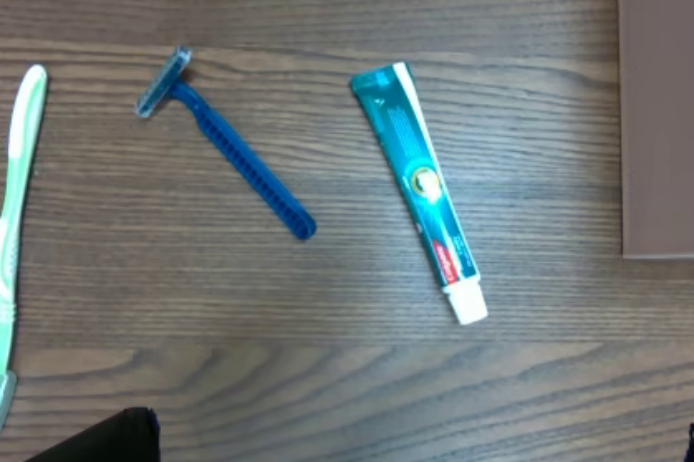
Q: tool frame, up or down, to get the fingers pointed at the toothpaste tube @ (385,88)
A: up
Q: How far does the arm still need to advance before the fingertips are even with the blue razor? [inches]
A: 8.2 in
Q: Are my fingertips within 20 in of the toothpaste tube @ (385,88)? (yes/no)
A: yes
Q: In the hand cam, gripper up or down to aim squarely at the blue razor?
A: up
